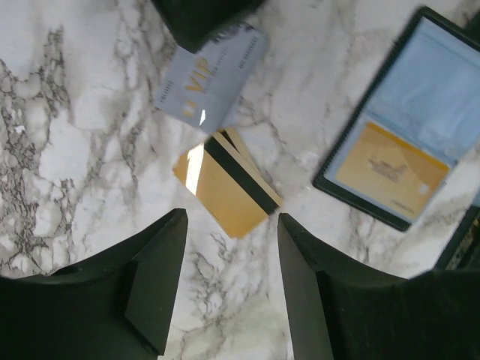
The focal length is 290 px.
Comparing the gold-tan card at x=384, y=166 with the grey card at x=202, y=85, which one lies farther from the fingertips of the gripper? The gold-tan card
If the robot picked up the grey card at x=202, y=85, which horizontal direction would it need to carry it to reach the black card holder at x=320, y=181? Right
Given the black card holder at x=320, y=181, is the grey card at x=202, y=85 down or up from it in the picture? Up
